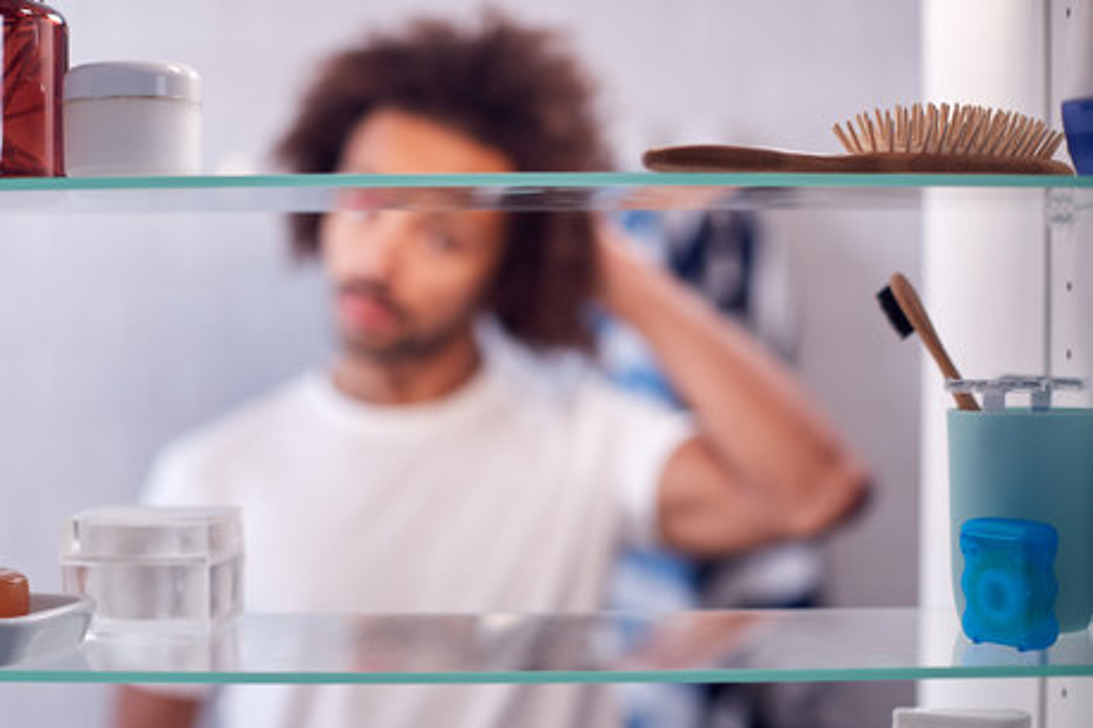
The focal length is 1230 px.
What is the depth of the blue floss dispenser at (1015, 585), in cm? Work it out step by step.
Opposite edges: (1019, 519), (1019, 651)
Real size across the view: about 5.1 cm
Apparent size = 651 - 519 = 132 px
Distance = focal length * real size / apparent size = 1230 * 5.1 / 132 = 47.5 cm
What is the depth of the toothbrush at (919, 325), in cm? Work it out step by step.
Opposite edges: (890, 276), (966, 411)
Real size across the view: about 6.5 cm
Apparent size = sqrt((966 - 890)^2 + (411 - 276)^2) = 155 px
Distance = focal length * real size / apparent size = 1230 * 6.5 / 155 = 51.6 cm
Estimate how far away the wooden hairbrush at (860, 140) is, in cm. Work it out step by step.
Opposite edges: (646, 151), (1057, 151)
Real size across the view: about 15.8 cm
Apparent size = 1057 - 646 = 411 px
Distance = focal length * real size / apparent size = 1230 * 15.8 / 411 = 47.3 cm
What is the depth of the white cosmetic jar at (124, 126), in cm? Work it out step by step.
Opposite edges: (63, 118), (201, 118)
Real size across the view: about 5.3 cm
Apparent size = 201 - 63 = 138 px
Distance = focal length * real size / apparent size = 1230 * 5.3 / 138 = 47.2 cm
